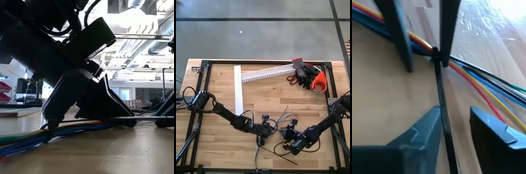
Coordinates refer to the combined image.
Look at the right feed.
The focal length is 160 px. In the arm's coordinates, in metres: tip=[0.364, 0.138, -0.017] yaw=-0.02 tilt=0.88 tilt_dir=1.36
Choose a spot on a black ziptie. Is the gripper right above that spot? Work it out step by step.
Black ziptie: at (441, 92)
Going straight down, the gripper lands at: (455, 116)
Gap right in the image ≈ -0.010 m
Gap up in the image ≈ 0.019 m
Image right, in the arm's axes = (cos(yaw), sin(yaw)) = (cos(-0.02), sin(-0.02)) = (1.000, -0.020)
Image up, in the arm's axes = (-sin(yaw), cos(yaw)) = (0.020, 1.000)
Move = gap right * image right + gap up * image up = -0.010 * (1.000, -0.020) + 0.019 * (0.020, 1.000) = (-0.010, 0.019) m
New position = tip + move = (0.364, 0.138) + (-0.010, 0.019) = (0.354, 0.157) m
Length of the move = sqrt((-0.010)^2 + 0.019^2) = 0.021 m
Lined up (within 0.02 m)? 0.021 >= 0.02, so no
